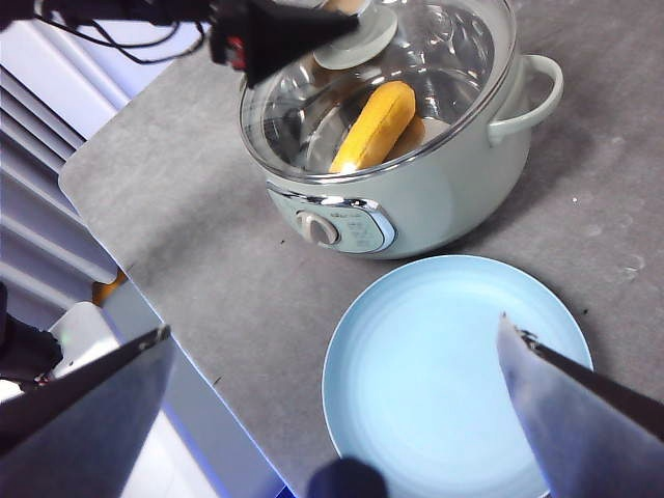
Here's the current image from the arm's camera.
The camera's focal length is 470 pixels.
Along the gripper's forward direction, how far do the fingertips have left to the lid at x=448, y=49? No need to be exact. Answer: about 355 mm
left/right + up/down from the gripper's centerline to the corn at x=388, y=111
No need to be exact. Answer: right: 46 mm, up: 33 mm
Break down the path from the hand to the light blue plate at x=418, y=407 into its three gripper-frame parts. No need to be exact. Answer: right: 61 mm, down: 175 mm, forward: 179 mm
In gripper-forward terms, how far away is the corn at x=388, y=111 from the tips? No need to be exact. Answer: about 337 mm
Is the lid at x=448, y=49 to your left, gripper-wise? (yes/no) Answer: no
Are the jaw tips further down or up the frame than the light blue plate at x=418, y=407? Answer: up
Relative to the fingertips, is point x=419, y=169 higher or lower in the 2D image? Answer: higher
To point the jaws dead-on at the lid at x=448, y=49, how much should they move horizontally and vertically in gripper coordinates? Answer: right: 101 mm, up: 86 mm
